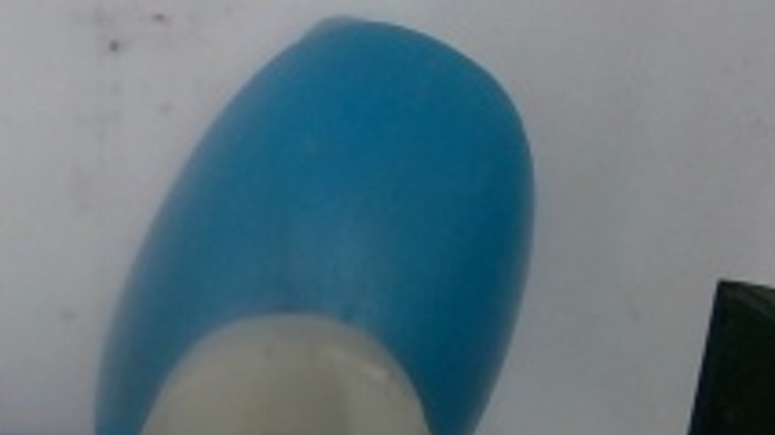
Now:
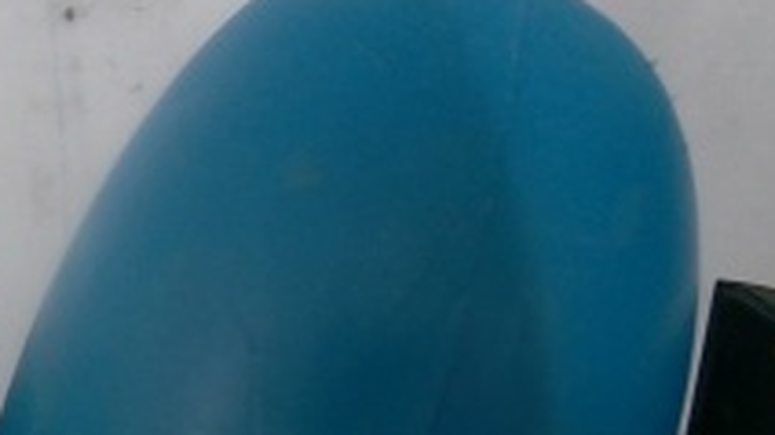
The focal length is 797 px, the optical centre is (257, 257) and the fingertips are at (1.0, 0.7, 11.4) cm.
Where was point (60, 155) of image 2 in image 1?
[98, 161]
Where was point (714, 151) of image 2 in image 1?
[629, 177]
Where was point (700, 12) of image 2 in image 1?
[621, 67]
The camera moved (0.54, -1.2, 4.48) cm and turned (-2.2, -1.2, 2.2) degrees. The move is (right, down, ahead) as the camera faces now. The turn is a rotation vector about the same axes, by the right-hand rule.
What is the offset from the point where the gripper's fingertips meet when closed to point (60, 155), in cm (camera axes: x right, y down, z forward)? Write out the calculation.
Match in image 1: (98, 161)
Lens distortion: small
Without the rotation = (98, 161) rotated by (2.2, 1.2, -2.2) degrees = (110, 136)
Shift in x = 110 - 60 = 50 px
Pixels from centre = 110 - 257 = -147 px
Depth = (focal length · move right - pixels from centre · move ahead) / shift = (797 · 0.54 - (-147) · 4.48) / 50 = (430.38 - (-658.56)) / 50 = 1088.94 / 50 = 21.8 cm
Right of the camera = (x - centre x) · depth / focal length = (60 - 257) · 21.8 / 797 = -5.4 cm
Down from the camera = (y - centre y) · depth / focal length = (155 - 257) · 21.8 / 797 = -2.8 cm
From the fingertips = (right, down, depth) - fingertips = (-5.4, -2.8, 21.8) - (1.0, 0.7, 11.4) = (-6.4, -3.5, 10.4) cm
Would closing now pinch that exact spot? no
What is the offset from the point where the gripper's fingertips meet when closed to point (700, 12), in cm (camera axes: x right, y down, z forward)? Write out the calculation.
Match in image 1: (621, 67)
Lens distortion: small
Without the rotation = (621, 67) rotated by (2.2, 1.2, -2.2) degrees = (637, 18)
Shift in x = 637 - 700 = -63 px
Pixels from centre = 637 - 257 = 380 px
Depth = (focal length · move right - pixels from centre · move ahead) / shift = (797 · 0.54 - 380 · 4.48) / (-63) = (430.38 - 1702.4) / (-63) = -1272.02 / (-63) = 20.2 cm
Right of the camera = (x - centre x) · depth / focal length = (700 - 257) · 20.2 / 797 = 11.2 cm
Down from the camera = (y - centre y) · depth / focal length = (12 - 257) · 20.2 / 797 = -6.2 cm
From the fingertips = (right, down, depth) - fingertips = (11.2, -6.2, 20.2) - (1.0, 0.7, 11.4) = (10.2, -6.9, 8.8) cm
Would closing now pinch that exact spot? no
